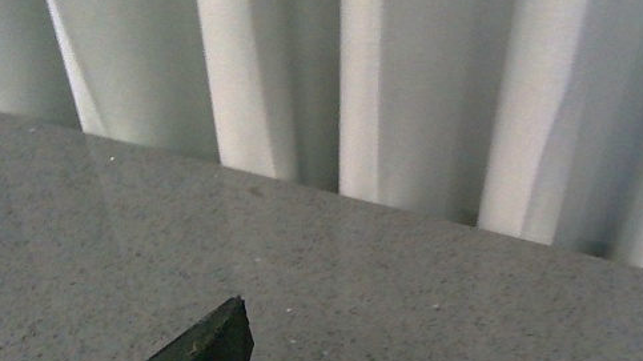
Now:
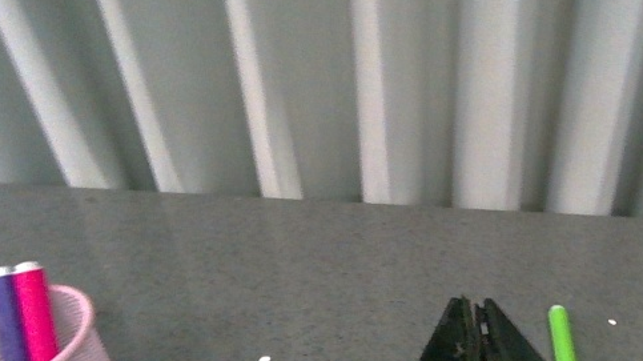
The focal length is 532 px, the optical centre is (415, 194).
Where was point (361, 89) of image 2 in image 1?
out of view
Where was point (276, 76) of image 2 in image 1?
[587, 67]
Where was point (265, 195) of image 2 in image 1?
[497, 229]
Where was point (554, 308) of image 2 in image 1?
out of view
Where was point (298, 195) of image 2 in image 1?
[544, 238]
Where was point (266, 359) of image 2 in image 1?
out of view
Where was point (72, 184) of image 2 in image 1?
[232, 166]
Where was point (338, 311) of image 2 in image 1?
out of view
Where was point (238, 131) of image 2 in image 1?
[468, 133]
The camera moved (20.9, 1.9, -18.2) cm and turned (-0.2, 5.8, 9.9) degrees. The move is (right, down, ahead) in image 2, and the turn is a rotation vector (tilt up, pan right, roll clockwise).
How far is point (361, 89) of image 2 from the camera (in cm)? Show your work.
Same point in image 1: out of view, so can't triangulate
Depth by eye ≈ 55.0 cm
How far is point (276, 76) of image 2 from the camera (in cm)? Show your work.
Same point in image 1: (587, 67)
Lens distortion: small
Corrected for the turn = (587, 67) rotated by (0.2, -5.8, -9.9) degrees = (506, 46)
Parallax in x = 506 − 276 = 230 px
Pixels from centre = 506 − 415 = 91 px
Depth = (focal length × move right − pixels from centre × move ahead) / parallax = (532 × 20.9 − 91 × (-18.2)) / 230 = (11118.8 − (-1656.2)) / 230 = 12775 / 230 = 55.5 cm
